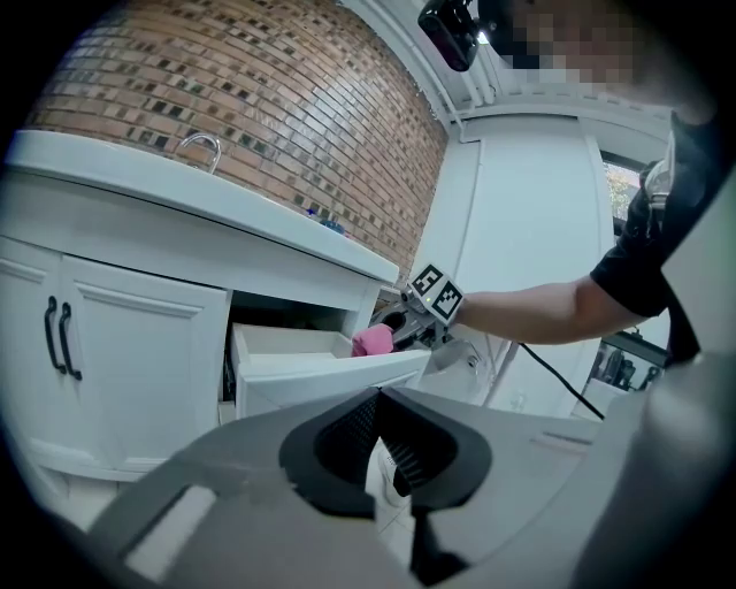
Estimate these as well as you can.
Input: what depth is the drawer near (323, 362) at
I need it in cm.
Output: Approximately 14.5 cm
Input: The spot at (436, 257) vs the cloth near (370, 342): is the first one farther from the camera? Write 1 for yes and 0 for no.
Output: 1
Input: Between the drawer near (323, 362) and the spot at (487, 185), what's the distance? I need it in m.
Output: Approximately 1.640 m
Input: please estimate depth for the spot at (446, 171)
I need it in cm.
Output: Approximately 132.1 cm
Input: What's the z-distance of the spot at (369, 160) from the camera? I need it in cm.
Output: Approximately 84.4 cm
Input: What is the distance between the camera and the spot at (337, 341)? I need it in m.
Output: Approximately 0.438 m
